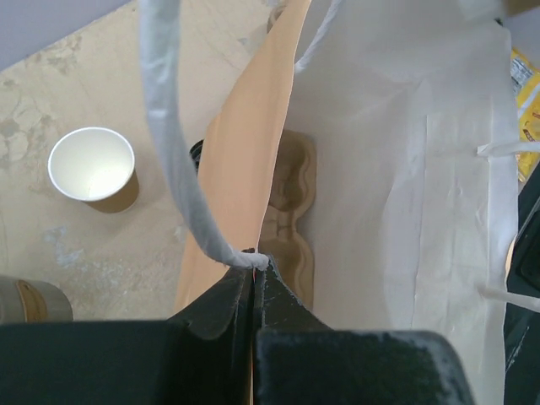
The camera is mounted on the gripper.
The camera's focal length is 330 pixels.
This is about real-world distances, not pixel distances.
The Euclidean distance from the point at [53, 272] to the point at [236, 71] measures 39.2 centimeters.
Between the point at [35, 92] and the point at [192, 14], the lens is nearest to the point at [35, 92].
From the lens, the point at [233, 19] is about 57.2 centimeters away.
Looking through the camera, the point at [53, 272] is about 39.6 centimeters away.
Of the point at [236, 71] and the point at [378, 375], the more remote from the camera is the point at [236, 71].
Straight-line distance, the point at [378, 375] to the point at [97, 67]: 59.0 centimeters.
